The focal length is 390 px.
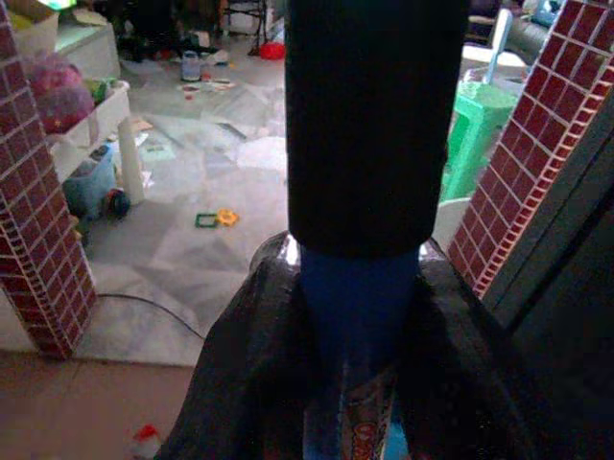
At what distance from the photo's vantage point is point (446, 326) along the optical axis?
0.060 meters

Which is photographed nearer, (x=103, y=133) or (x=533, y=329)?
(x=533, y=329)

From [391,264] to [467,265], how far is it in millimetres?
830

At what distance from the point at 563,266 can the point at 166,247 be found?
1007 millimetres

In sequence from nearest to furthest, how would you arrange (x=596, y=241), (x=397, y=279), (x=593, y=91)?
(x=397, y=279)
(x=593, y=91)
(x=596, y=241)

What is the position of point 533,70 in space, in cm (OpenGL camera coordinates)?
(38.2, 26.4, -65.9)

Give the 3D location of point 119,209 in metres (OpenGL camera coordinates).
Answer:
(-0.592, 0.057, -1.239)

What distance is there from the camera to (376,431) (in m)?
0.083

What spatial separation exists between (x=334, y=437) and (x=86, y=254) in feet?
4.003

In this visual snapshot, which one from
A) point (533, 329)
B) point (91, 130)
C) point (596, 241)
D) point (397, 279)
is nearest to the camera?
point (397, 279)

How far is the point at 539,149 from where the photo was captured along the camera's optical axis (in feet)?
2.059

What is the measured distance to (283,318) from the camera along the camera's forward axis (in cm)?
6.1

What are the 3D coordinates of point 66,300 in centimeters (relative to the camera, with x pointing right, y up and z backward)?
(-51.6, -15.7, -84.4)

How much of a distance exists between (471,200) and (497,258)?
15.7cm

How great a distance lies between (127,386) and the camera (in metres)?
0.840

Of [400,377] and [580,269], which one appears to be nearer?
[400,377]

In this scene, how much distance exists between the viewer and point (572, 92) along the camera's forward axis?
0.567 metres

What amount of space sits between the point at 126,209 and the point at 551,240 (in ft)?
3.804

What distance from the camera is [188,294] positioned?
1058 millimetres

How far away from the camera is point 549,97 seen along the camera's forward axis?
61.4 cm

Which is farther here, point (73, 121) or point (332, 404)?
point (73, 121)

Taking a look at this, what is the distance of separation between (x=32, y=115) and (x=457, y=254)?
0.868 meters

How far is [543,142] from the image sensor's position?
621 millimetres
